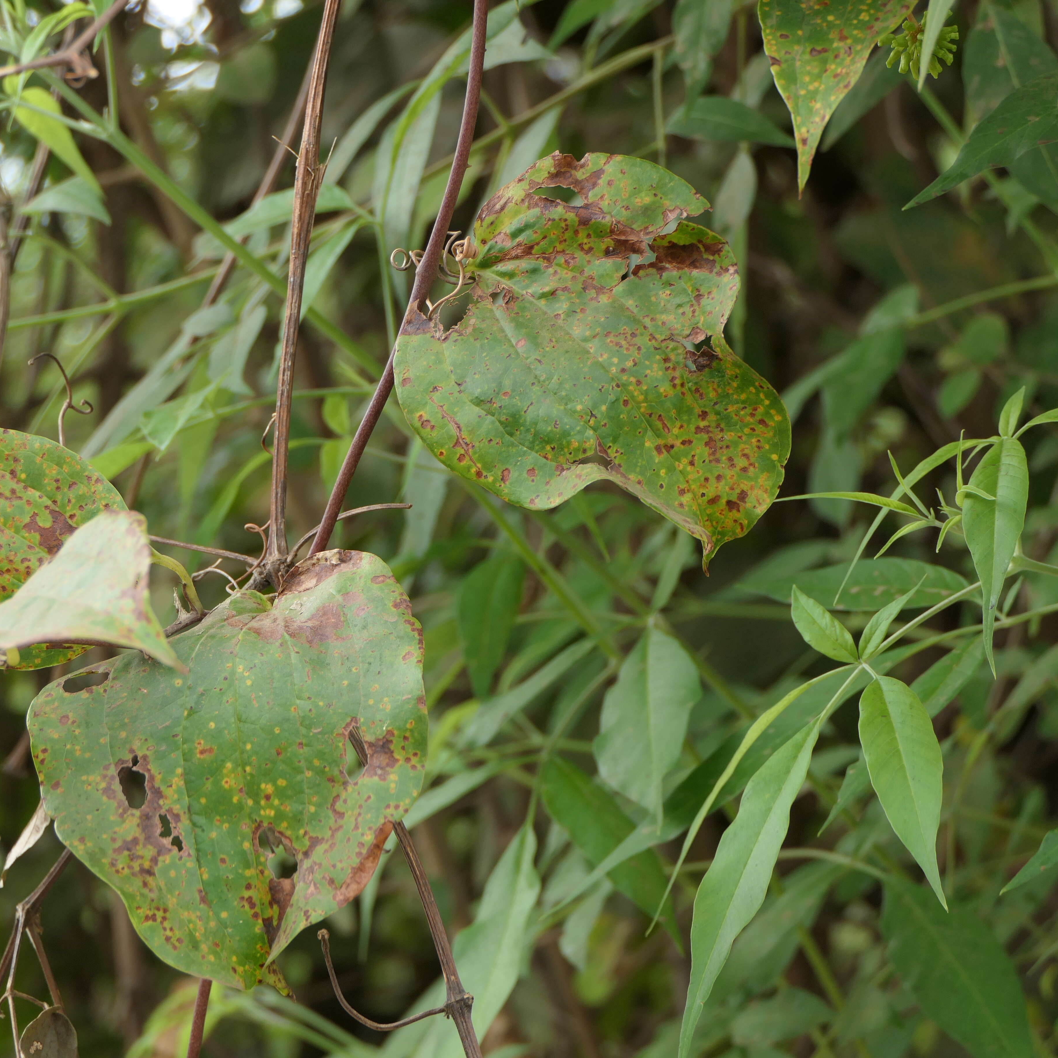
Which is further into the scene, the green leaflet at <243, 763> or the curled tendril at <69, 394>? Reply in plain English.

Between the curled tendril at <69, 394> and the green leaflet at <243, 763>, the one that lies farther from the camera is the curled tendril.

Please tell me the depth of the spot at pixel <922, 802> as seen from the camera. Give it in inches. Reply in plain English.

The distance between the lens and the spot at pixel <922, 802> is 12.1 in.

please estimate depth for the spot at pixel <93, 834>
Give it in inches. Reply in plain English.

From where the picture was taken, the spot at pixel <93, 834> is about 12.0 in away.

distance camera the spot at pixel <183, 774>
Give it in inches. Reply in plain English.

The camera sees the spot at pixel <183, 774> at a depth of 12.1 in.

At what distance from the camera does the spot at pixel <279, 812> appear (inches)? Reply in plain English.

In camera coordinates, the spot at pixel <279, 812> has a depth of 12.1 in.

